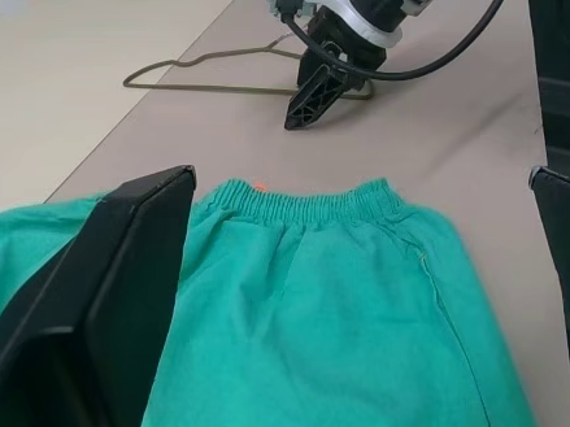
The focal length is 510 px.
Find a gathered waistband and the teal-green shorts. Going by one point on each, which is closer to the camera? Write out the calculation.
Gathered waistband: pixel (373, 201), depth: about 33.5 cm
Teal-green shorts: pixel (335, 334), depth: about 27.2 cm
Compare the depths: 27.2 < 33.5
Closer: teal-green shorts
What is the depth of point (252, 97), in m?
0.488
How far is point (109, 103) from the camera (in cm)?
52.0
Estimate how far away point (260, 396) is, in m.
0.251
